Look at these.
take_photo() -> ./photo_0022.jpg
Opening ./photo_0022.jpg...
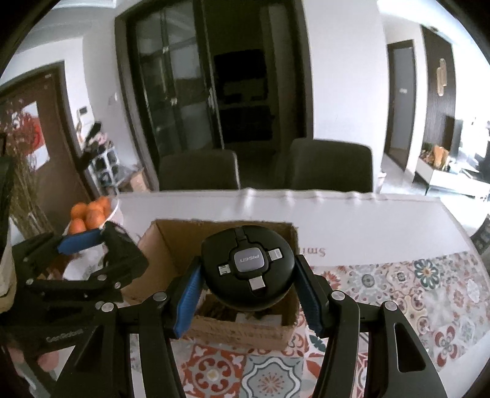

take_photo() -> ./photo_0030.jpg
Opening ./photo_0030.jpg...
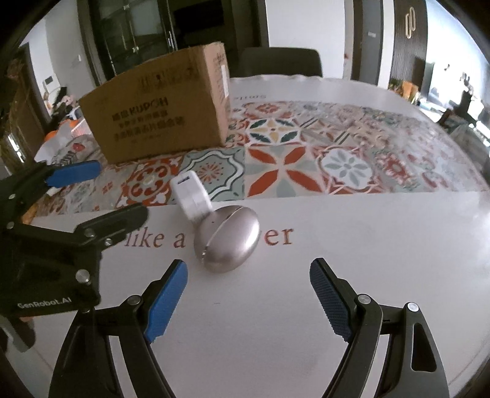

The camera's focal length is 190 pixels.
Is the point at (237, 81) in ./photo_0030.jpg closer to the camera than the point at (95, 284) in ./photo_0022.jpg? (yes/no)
No.

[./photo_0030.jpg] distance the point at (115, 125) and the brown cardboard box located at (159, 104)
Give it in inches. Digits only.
3.5

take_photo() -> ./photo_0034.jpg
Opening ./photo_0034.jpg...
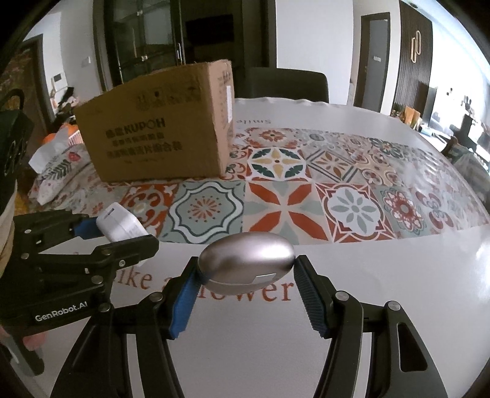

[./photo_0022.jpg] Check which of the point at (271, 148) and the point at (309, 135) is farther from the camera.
point at (271, 148)

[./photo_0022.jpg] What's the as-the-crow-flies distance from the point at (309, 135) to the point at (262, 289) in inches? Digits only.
53.0

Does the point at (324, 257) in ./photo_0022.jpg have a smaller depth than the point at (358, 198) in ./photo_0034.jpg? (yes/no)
No.

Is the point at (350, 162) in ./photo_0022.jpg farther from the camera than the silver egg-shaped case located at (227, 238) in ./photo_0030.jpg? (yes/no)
Yes.

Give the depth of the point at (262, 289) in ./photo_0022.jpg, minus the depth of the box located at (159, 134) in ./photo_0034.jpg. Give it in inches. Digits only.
-4.4

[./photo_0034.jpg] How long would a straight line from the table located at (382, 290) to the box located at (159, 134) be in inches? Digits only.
11.8

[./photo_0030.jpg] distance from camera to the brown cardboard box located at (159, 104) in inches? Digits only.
8.0

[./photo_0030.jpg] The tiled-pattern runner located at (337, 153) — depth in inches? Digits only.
9.4

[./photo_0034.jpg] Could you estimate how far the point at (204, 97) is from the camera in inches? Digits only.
6.7

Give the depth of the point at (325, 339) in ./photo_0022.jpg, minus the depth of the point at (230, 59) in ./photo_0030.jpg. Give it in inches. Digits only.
-15.8

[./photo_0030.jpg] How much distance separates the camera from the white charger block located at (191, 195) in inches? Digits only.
5.9

